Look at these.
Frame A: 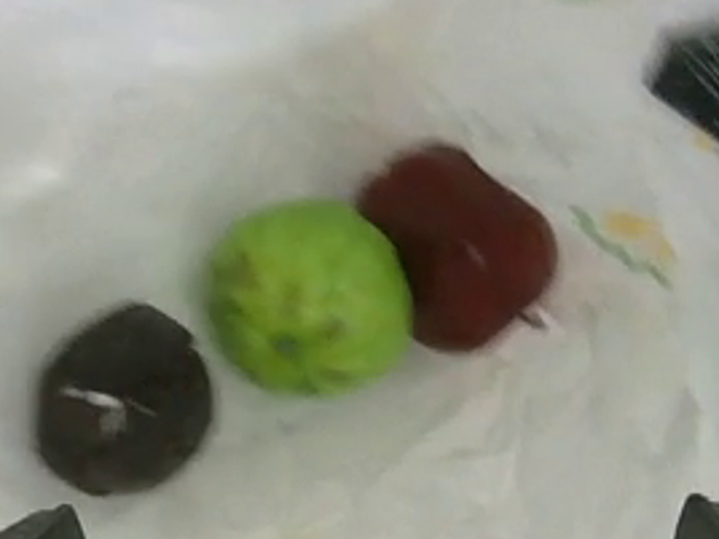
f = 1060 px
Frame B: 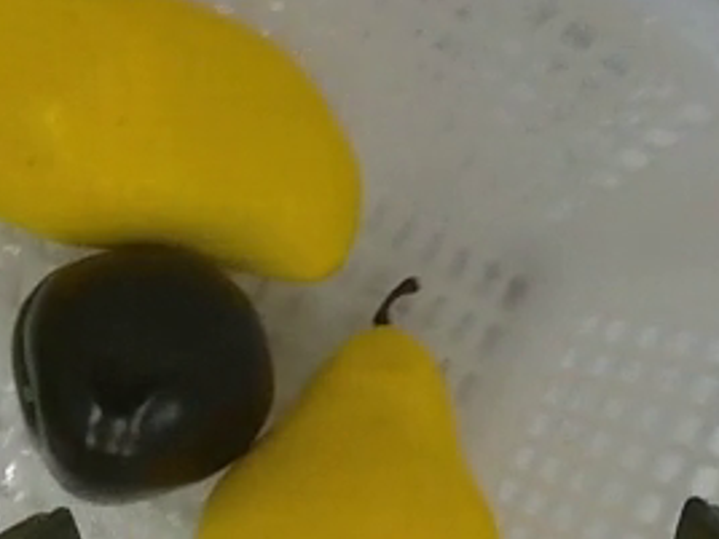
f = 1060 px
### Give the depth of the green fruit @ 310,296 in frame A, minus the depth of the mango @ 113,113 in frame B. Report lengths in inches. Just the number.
5.2

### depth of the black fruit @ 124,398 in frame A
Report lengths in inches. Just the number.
12.9

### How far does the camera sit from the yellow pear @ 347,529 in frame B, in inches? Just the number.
9.6

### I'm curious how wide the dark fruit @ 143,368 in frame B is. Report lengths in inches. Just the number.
2.3

